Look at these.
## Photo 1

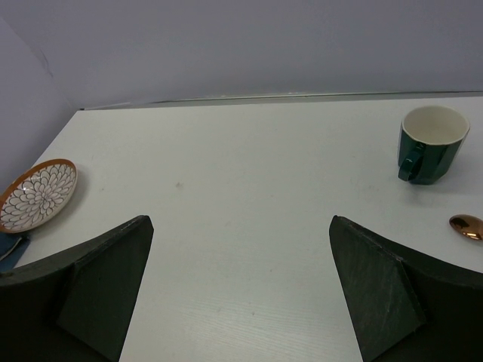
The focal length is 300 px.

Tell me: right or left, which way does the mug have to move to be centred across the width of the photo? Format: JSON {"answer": "left"}
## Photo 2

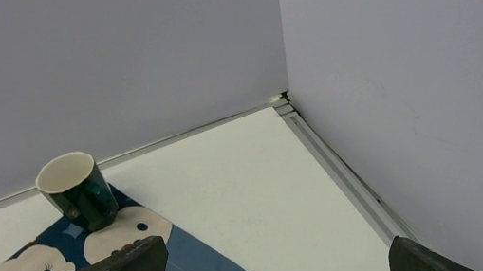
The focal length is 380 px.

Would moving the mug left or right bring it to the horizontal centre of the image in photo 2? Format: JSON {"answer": "right"}
